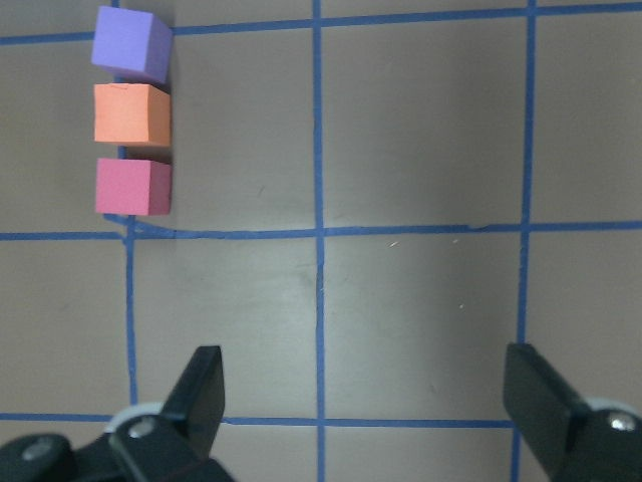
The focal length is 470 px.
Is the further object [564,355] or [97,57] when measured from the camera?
[564,355]

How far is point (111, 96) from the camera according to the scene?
0.500m

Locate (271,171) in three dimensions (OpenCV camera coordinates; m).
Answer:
(-0.069, -0.081, 0.556)

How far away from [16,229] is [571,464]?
0.667 m

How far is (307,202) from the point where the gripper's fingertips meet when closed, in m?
0.408

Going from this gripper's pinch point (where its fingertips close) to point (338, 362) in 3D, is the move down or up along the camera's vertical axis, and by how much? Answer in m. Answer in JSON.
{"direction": "down", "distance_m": 0.111}

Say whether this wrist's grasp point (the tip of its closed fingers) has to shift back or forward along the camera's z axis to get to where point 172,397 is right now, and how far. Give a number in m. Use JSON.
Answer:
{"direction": "back", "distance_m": 0.046}

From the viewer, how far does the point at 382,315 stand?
56.4 centimetres

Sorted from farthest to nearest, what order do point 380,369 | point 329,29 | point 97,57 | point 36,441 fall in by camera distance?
point 380,369 → point 329,29 → point 97,57 → point 36,441

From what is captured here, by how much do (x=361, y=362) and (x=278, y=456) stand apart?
0.535 ft

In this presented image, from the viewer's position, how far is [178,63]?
550 mm

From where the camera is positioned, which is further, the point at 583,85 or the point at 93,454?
the point at 583,85

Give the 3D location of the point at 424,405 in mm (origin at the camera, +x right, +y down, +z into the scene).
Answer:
(116, 202, 572)

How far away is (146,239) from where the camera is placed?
0.575m

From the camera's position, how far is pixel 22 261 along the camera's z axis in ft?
1.930

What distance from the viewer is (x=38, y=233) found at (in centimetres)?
58.3

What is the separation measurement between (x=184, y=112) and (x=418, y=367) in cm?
41.4

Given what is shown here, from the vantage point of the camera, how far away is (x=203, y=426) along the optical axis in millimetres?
122

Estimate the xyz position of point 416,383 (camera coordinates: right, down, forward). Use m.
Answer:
(0.106, 0.174, 0.570)

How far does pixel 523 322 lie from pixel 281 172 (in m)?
0.336

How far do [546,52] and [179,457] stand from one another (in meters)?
0.568

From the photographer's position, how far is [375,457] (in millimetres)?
583

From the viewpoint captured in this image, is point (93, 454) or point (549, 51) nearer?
point (93, 454)

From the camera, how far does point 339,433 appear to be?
1.914 ft

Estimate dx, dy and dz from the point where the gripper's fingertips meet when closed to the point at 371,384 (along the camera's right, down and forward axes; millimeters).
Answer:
(40, 138, 415)

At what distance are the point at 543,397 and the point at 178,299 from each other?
523 millimetres

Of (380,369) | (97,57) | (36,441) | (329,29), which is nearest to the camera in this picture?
(36,441)
